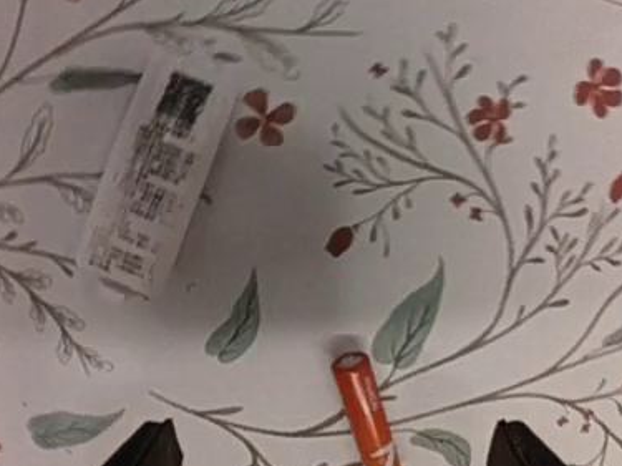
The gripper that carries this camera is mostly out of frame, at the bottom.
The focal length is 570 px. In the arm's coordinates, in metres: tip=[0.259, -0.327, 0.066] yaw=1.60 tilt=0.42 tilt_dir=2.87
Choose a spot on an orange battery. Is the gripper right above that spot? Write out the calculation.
Orange battery: at (354, 370)
Going straight down, the gripper lands at: (307, 357)
Gap right in the image ≈ 0.011 m
Gap up in the image ≈ -0.002 m
Image right, in the arm's axes = (cos(yaw), sin(yaw)) = (cos(1.60), sin(1.60)) = (-0.029, 1.000)
Image up, in the arm's axes = (-sin(yaw), cos(yaw)) = (-1.000, -0.029)
Move = gap right × image right + gap up × image up = 0.011 × (-0.029, 1.000) + (-0.002) × (-1.000, -0.029) = (0.002, 0.011) m
Target = tip + move = (0.259, -0.327) + (0.002, 0.011) = (0.261, -0.316) m
Length of the move = √(0.002² + 0.011²) = 0.011 m
Lined up (within 0.02 m)? 0.011 < 0.02, so yes
